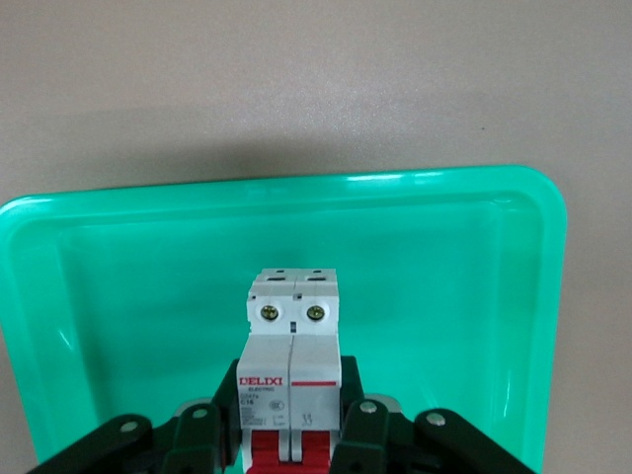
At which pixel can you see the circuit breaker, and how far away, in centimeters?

column 292, row 371, 13.0 centimetres

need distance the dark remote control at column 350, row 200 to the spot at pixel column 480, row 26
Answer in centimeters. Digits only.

not in view

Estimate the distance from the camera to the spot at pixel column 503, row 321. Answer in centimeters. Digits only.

25.3

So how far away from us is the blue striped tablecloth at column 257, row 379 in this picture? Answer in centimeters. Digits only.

not in frame

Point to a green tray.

column 444, row 256

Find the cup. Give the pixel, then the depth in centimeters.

not in the image

